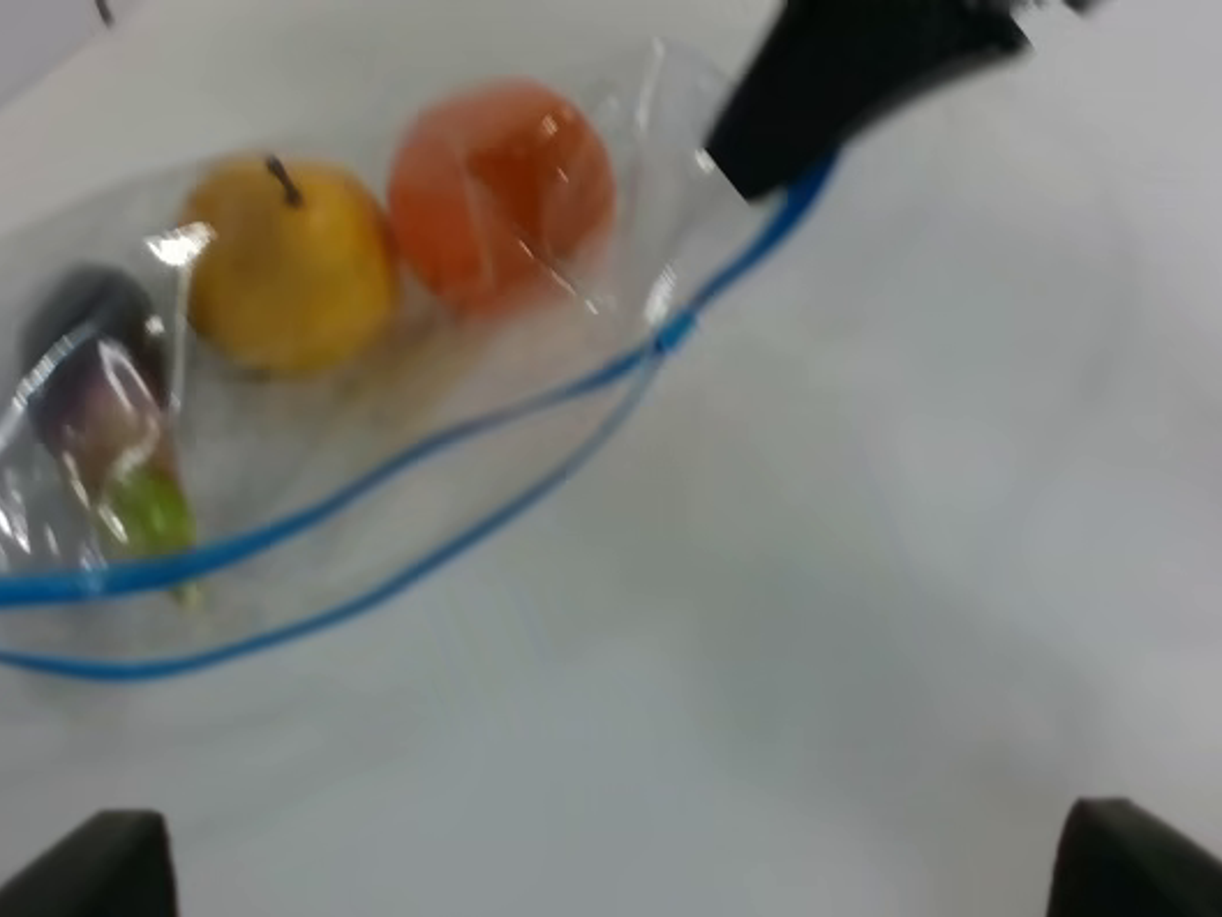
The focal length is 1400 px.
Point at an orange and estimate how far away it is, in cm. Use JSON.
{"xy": [502, 190], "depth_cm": 45.7}
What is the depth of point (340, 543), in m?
0.442
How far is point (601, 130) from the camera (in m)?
0.538
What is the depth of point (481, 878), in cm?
37.8
